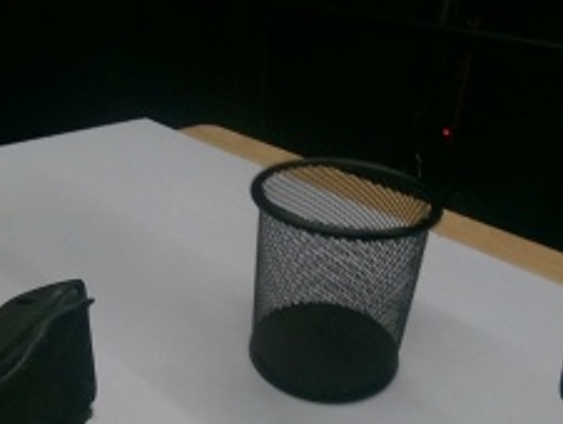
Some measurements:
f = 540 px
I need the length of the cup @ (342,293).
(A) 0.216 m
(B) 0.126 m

B

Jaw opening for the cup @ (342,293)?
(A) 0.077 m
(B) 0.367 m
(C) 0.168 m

A

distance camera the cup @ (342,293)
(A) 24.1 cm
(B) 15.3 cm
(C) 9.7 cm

A

